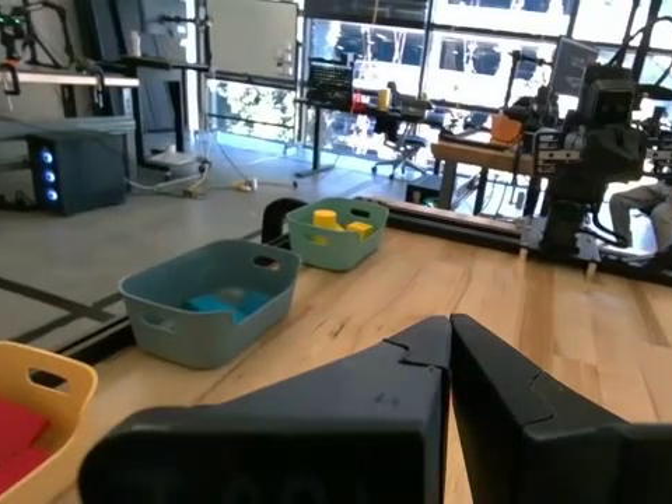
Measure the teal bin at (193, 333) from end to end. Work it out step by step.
Real size ≈ 15.7 cm
Edges: (134, 337), (299, 271)
Size in pixels = √((299 − 134)² + (337 − 271)²) = 178 px
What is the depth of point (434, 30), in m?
4.18
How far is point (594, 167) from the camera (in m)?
0.53
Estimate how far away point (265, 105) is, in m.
4.76
